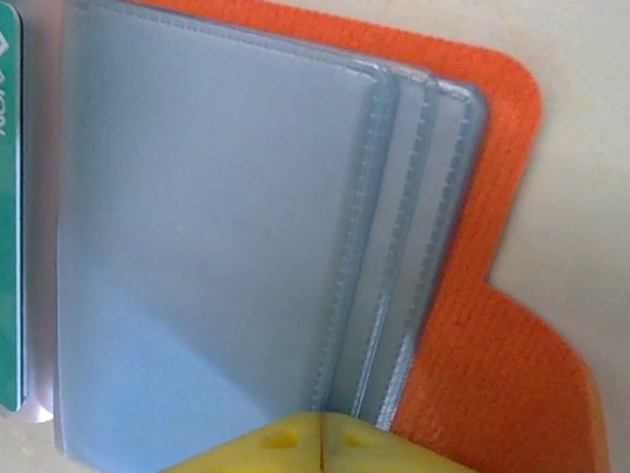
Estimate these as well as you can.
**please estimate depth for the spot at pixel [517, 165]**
~7.0cm

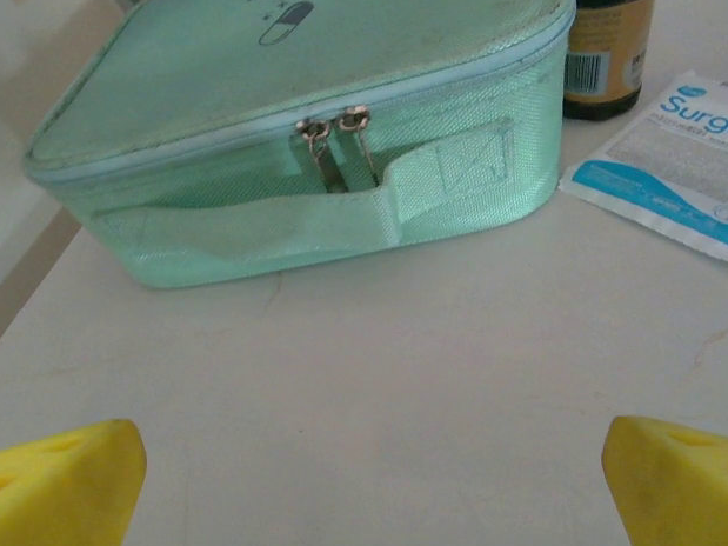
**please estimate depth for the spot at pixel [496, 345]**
~18.4cm

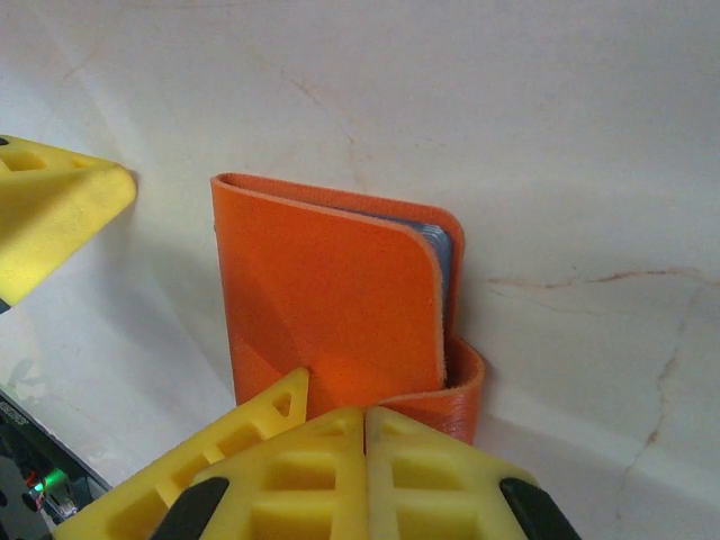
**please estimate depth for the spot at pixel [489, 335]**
~10.0cm

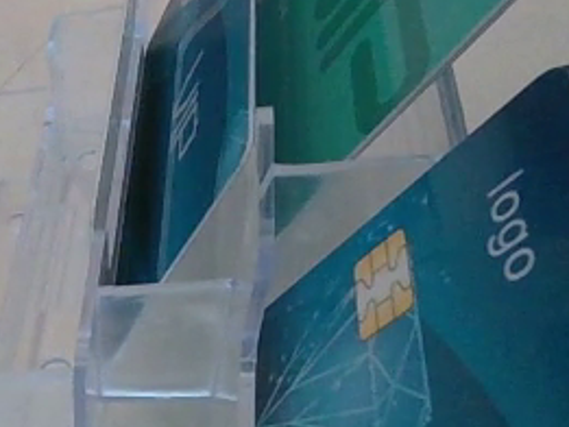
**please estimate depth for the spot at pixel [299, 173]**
~10.4cm

